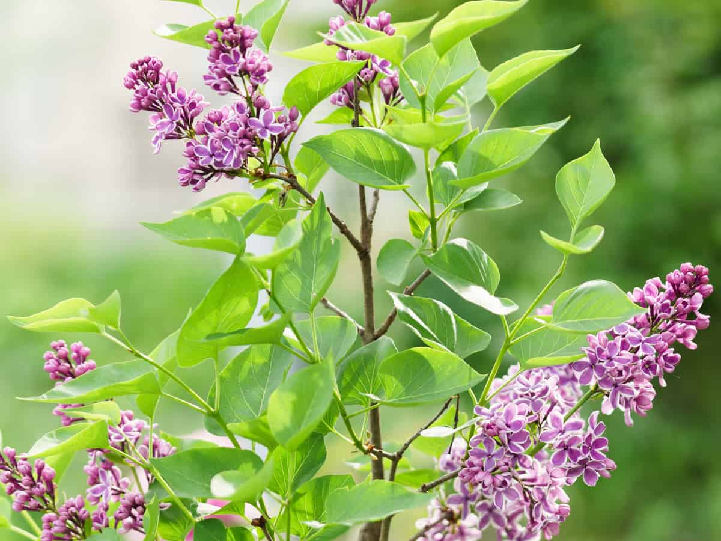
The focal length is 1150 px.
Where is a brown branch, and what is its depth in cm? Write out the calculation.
Pixel: (394, 311)
Edges: (375, 338), (426, 269)
Size in pixels = sqrt((426 - 375)**2 + (338 - 269)**2) = 86 px
Actual size ~ 5.5 cm
Depth = focal length * actual size / size in pixels = 1150 * 5.5 / 86 = 73.5 cm
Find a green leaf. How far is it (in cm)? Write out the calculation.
Pixel: (104, 383)
Edges: (24, 400), (155, 374)
Size in pixels = sqrt((155 - 24)**2 + (400 - 374)**2) = 134 px
Actual size ~ 7.2 cm
Depth = focal length * actual size / size in pixels = 1150 * 7.2 / 134 = 61.8 cm
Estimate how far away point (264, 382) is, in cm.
64.2
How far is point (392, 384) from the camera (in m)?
0.623
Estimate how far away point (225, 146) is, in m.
0.613
